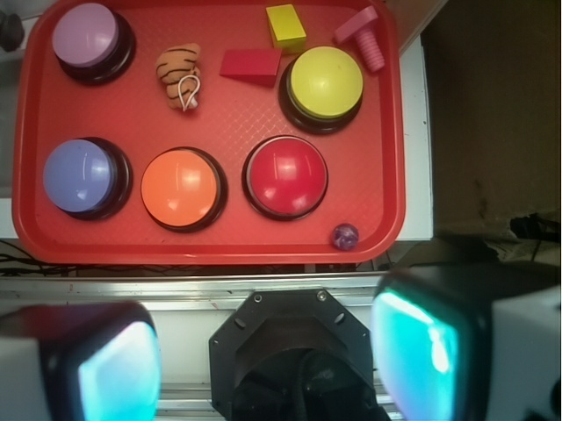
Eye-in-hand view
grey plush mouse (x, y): Not in this picture
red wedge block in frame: Yes
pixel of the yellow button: (325, 82)
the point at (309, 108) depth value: 11 inches
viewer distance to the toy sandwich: Not in this picture
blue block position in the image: No blue block in view
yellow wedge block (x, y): (286, 25)
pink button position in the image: (86, 32)
